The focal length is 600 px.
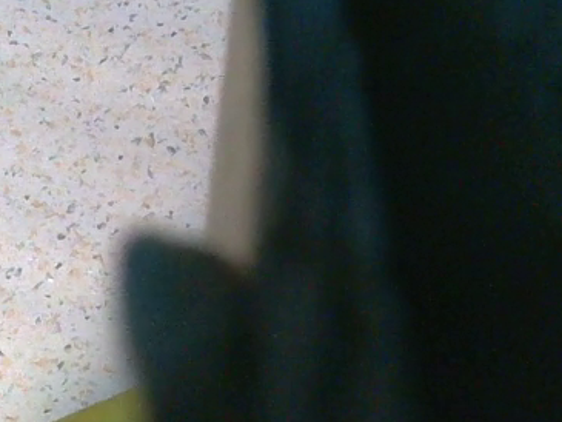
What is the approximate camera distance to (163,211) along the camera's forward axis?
0.238 meters

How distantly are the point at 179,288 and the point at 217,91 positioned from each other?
0.084m

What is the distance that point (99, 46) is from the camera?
242 mm

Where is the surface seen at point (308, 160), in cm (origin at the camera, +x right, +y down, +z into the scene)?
(1.0, -1.9, 22.6)

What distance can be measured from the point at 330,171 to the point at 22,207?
0.120 metres

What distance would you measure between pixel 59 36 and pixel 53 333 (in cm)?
12.1

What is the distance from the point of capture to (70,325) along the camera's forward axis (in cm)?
22.5

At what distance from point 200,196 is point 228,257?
0.036 meters

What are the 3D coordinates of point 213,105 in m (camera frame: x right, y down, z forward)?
(-0.029, -0.044, 0.248)

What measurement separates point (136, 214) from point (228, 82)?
6.8 cm

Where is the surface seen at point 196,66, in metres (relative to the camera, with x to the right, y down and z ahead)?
(-0.036, -0.061, 0.249)

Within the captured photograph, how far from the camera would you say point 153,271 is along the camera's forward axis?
23.3 centimetres

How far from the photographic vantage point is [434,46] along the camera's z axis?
0.232m

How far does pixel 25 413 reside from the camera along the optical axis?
0.217 metres

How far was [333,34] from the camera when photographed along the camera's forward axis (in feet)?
0.777

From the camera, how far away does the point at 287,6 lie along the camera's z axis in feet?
0.792

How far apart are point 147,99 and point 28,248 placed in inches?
3.02

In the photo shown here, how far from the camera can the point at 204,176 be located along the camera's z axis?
24.4 centimetres
